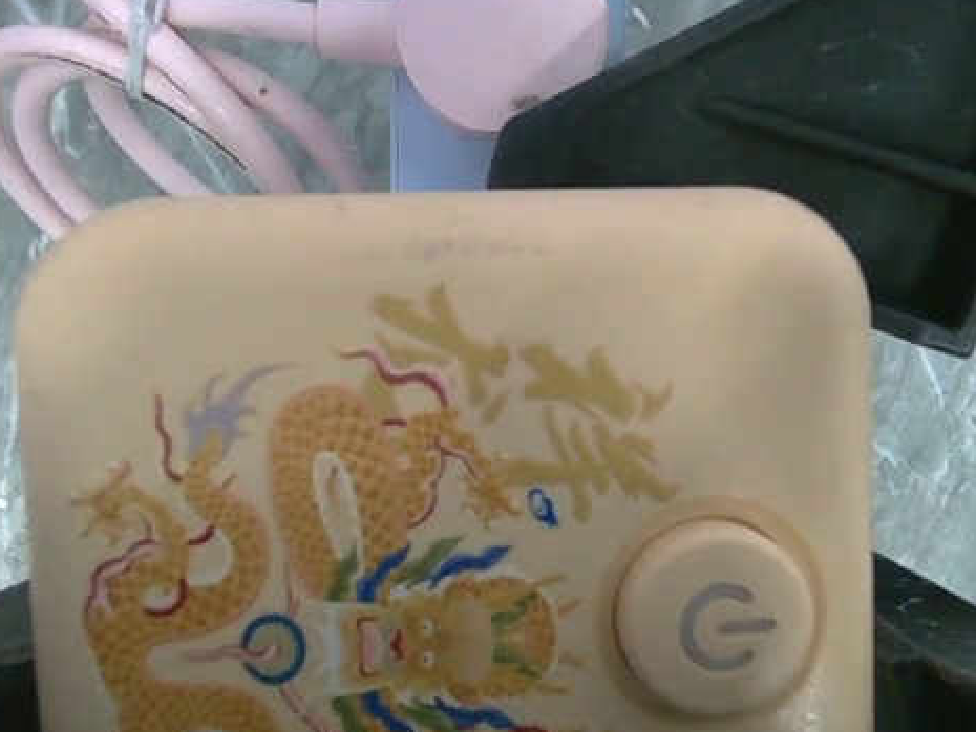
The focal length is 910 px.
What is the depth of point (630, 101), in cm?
14.1
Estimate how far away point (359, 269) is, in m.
0.058
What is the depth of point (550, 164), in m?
0.144
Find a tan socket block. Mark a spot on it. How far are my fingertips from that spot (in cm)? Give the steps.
Where the fingertips would meet: at (518, 473), depth ~ 14.9 cm
Tan socket block: at (448, 531), depth ~ 5.9 cm
Forward = object depth - fingertip depth = 5.9 - 14.9 = -9.0 cm
Right of the fingertips ~ -0.1 cm
Down from the fingertips ~ -0.7 cm
Total distance = sqrt(forward**2 + right**2 + down**2) = sqrt((-9.0)**2 + (-0.1)**2 + (-0.7)**2) = 9.0 cm
